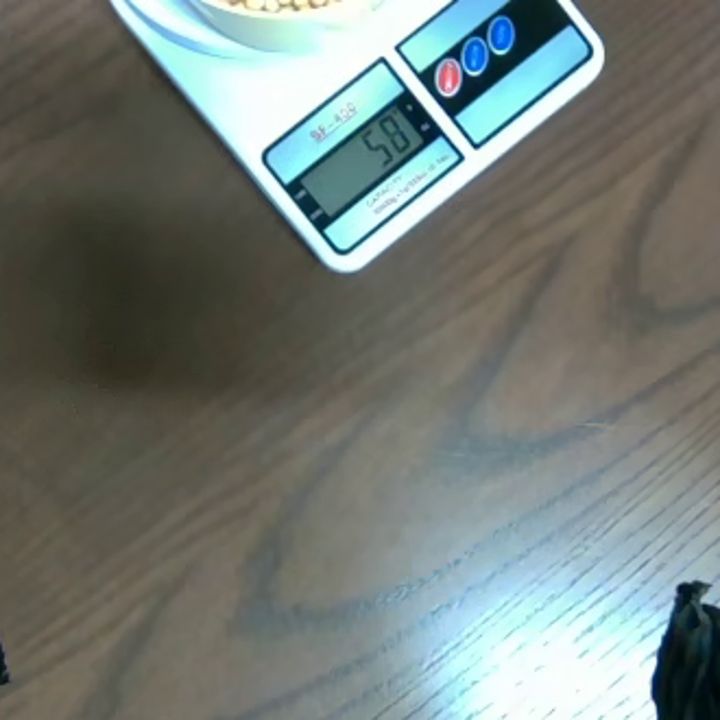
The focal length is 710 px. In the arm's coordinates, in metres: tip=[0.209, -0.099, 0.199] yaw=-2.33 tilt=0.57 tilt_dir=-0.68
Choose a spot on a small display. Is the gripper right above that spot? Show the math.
Small display: at (385, 142)
Spot straight below the gripper: (350, 530)
Error right in the picture ≈ 0.013 m
Error up in the picture ≈ 0.162 m
Picture right, in the arm's axes = (cos(yaw), sin(yaw)) = (cos(-2.33), sin(-2.33)) = (-0.688, -0.725)
Picture up, in the arm's axes = (-sin(yaw), cos(yaw)) = (0.725, -0.688)
Move = error right · picture right + error up · picture up = 0.013 · (-0.688, -0.725) + 0.162 · (0.725, -0.688) = (0.109, -0.121) m
Goal = tip + move = (0.209, -0.099) + (0.109, -0.121) = (0.318, -0.220) m
Length of the move = √(0.109² + (-0.121)²) = 0.163 m
Lined up (within 0.02 m)? 0.163 ≥ 0.02, so no
